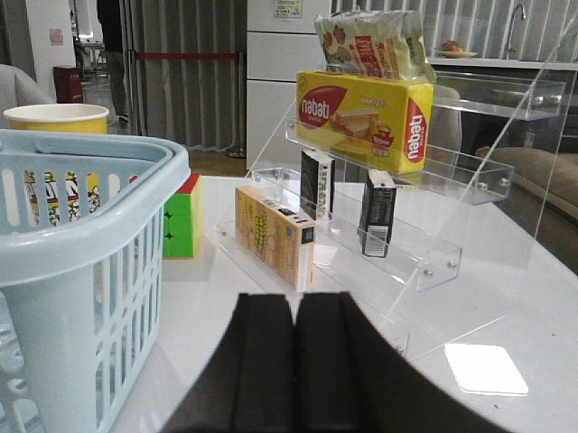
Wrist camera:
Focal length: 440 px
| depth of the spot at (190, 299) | 49.3 centimeters |
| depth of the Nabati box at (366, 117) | 48.4 centimeters |
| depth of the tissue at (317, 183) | 50.0 centimeters |
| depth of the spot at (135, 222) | 24.5 centimeters |
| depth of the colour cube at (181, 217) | 55.6 centimeters |
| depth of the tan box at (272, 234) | 52.2 centimeters |
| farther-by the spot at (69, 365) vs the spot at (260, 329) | 15.1 centimeters |
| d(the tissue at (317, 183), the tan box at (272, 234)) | 8.1 centimeters |
